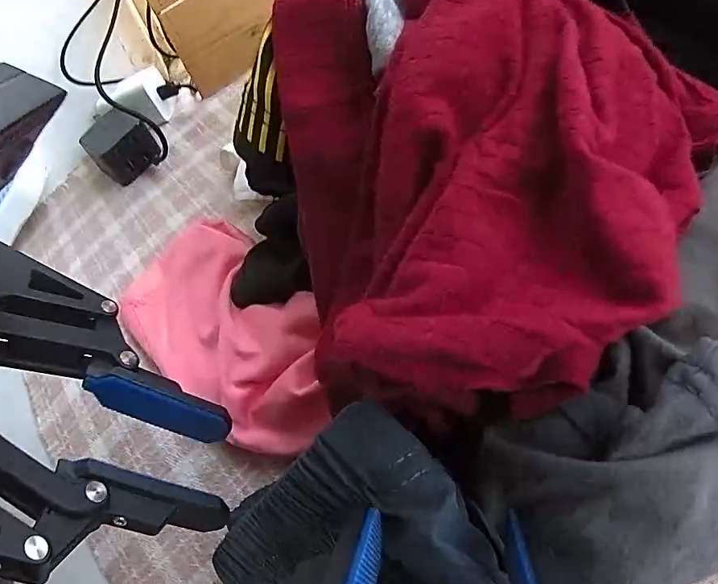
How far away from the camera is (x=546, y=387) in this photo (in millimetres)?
118

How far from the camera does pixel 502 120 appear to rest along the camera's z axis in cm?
12.7

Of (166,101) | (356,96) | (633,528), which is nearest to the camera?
(633,528)

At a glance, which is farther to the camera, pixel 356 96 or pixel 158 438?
pixel 158 438

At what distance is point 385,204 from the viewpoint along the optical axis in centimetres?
14.3

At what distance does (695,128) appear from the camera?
0.146m

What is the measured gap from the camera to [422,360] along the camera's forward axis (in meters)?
0.112

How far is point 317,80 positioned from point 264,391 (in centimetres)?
12.7

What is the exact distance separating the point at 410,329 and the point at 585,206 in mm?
53

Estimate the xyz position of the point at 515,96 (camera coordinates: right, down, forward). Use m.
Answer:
(0.042, -0.057, 0.129)

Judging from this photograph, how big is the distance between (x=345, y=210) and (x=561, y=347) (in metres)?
0.093

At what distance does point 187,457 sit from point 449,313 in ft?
0.568

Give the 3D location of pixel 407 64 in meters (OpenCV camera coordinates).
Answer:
(0.012, -0.069, 0.138)

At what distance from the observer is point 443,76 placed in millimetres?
134

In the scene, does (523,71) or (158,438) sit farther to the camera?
(158,438)

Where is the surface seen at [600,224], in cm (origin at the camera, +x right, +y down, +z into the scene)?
(5.7, -1.8, 11.0)

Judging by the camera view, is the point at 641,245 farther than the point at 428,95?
No

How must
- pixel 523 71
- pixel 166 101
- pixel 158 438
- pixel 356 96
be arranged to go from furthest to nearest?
1. pixel 166 101
2. pixel 158 438
3. pixel 356 96
4. pixel 523 71

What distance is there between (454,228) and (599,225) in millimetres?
35

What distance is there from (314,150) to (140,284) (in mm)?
158

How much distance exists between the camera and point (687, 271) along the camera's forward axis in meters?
0.129

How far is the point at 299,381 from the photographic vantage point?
0.198m

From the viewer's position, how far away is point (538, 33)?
13.5 cm
